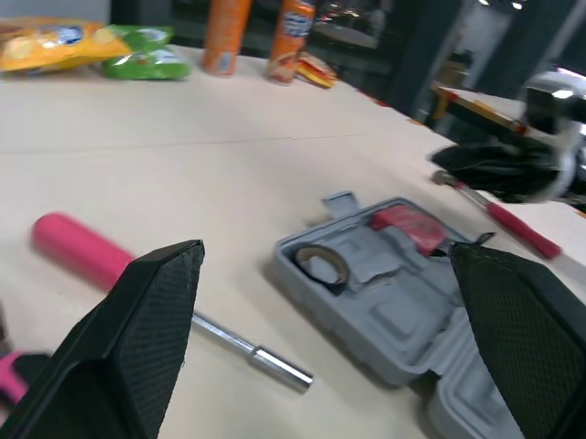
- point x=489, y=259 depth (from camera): 8 cm.
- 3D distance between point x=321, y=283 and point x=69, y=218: 15 cm.
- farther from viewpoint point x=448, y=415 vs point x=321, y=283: Point x=321, y=283.
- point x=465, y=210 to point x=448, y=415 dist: 33 cm.
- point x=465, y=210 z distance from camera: 45 cm.
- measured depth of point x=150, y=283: 7 cm.
